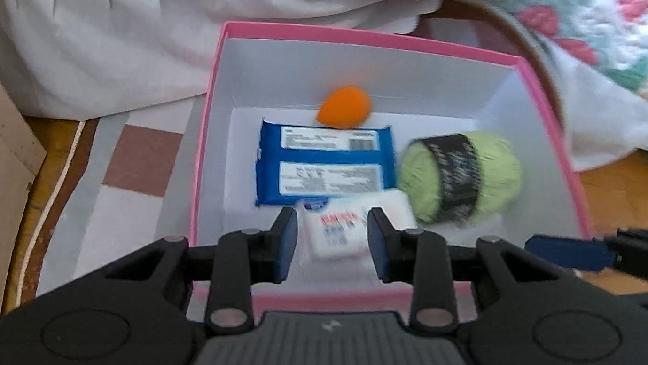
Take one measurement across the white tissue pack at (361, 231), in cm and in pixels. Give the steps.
Actual size ≈ 4.3 cm
Edge pixels: (351, 196), (368, 254)
Size in pixels = √((368 - 351)² + (254 - 196)²) = 60 px
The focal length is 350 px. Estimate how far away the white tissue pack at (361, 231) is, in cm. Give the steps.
Depth = focal length × actual size / size in pixels = 350 × 4.3 / 60 = 25.1 cm
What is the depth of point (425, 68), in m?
0.31
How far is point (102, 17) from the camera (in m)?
0.25
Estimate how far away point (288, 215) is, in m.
0.12
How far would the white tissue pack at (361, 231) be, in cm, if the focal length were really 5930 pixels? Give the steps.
Depth = focal length × actual size / size in pixels = 5930 × 4.3 / 60 = 425.0 cm
